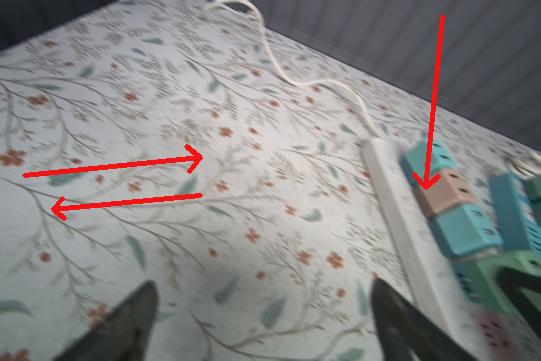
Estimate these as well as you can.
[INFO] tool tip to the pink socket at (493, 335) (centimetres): 26
